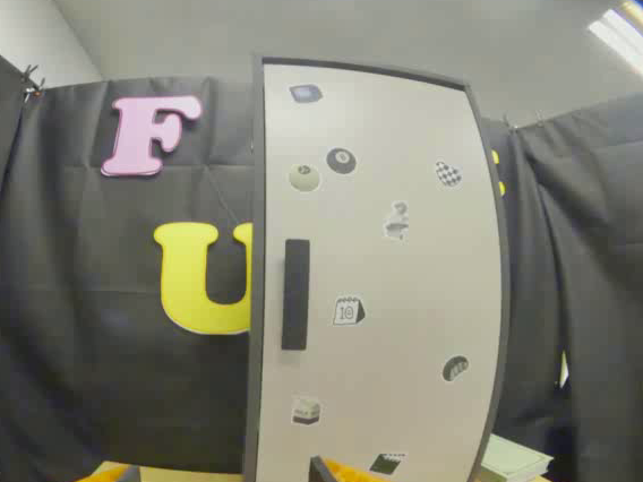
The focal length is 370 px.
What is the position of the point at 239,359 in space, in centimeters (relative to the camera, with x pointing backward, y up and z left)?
(-81.6, -32.6, 19.2)

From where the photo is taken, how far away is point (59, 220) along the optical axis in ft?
2.683

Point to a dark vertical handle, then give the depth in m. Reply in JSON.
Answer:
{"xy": [296, 294], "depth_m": 0.423}

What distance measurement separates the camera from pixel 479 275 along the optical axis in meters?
0.478

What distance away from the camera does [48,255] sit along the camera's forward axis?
0.763 metres

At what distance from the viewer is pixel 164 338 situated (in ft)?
2.563

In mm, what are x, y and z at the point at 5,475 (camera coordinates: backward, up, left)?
(-496, -738, 836)

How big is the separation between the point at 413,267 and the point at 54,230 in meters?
0.916

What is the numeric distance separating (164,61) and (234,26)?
753mm

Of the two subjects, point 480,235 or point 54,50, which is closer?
point 480,235

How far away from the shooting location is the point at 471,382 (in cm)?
44.8

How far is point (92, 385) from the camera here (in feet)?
2.286

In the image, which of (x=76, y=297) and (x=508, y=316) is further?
(x=76, y=297)

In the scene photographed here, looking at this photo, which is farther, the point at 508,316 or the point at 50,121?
the point at 50,121

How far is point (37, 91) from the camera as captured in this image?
3.038ft

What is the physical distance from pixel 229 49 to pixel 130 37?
2.647 feet

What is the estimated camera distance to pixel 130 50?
2324 mm

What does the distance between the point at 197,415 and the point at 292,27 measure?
8.934 feet
